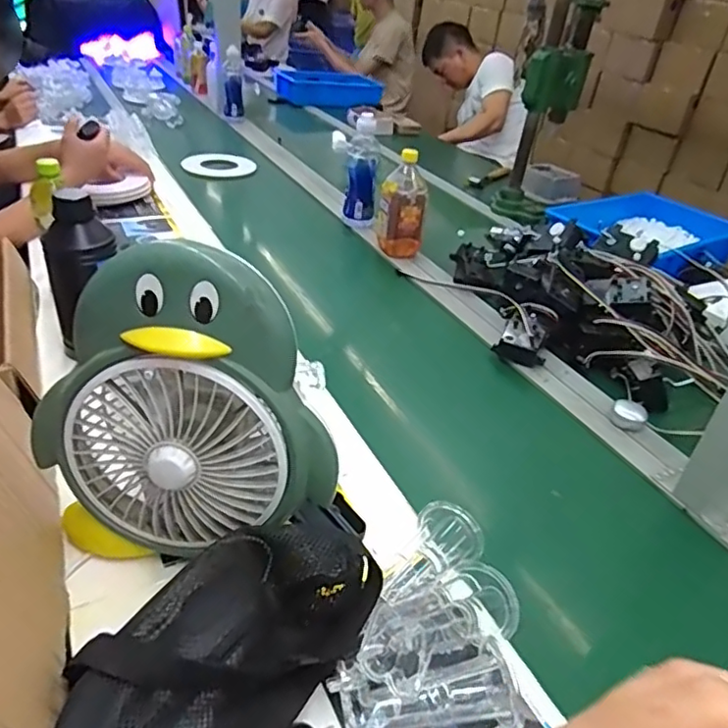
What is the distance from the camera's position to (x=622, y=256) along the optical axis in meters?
1.06

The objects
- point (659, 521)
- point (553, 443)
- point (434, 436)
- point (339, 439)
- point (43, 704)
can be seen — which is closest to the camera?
point (43, 704)

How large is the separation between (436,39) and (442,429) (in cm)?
210.5

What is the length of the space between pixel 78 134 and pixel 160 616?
3.187 feet

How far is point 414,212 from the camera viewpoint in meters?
1.15

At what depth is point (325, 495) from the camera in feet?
1.72

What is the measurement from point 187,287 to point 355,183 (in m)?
0.93

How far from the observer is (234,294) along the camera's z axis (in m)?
0.44

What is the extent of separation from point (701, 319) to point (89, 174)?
1.16 meters

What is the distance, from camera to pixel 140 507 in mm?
529

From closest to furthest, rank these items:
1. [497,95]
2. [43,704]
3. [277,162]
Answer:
[43,704]
[277,162]
[497,95]

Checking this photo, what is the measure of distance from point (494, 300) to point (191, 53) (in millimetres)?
1866

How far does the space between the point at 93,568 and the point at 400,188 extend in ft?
2.75

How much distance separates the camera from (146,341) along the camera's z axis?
1.469 feet

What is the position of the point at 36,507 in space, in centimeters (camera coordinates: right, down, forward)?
(-29.2, 12.8, 52.8)

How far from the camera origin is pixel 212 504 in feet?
1.65

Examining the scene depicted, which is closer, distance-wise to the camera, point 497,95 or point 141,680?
point 141,680

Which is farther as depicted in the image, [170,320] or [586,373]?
[586,373]

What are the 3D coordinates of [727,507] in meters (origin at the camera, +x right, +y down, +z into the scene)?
(0.420, 0.166, 0.684)

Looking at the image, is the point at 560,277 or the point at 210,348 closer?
the point at 210,348

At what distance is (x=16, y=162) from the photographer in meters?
1.40

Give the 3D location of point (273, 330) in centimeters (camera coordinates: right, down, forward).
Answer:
(-7.2, -2.7, 46.8)

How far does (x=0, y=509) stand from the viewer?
18.01 inches
